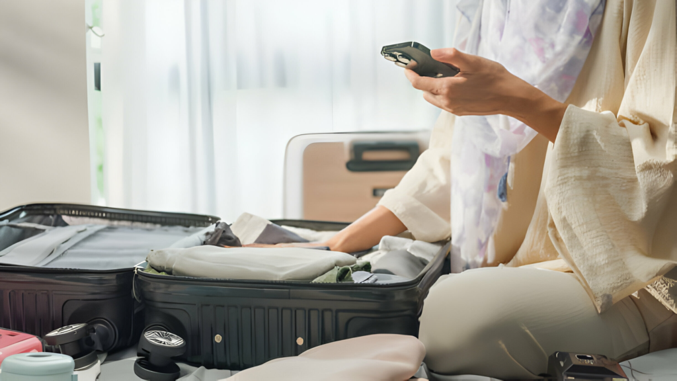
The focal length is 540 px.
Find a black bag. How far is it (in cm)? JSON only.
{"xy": [278, 312], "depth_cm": 74.2}
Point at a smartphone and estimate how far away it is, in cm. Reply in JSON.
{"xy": [418, 59], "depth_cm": 82.7}
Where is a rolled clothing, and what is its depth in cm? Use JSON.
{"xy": [248, 262], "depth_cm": 80.3}
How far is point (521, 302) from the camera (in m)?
0.69
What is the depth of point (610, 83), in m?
0.81
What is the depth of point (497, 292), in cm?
70.2
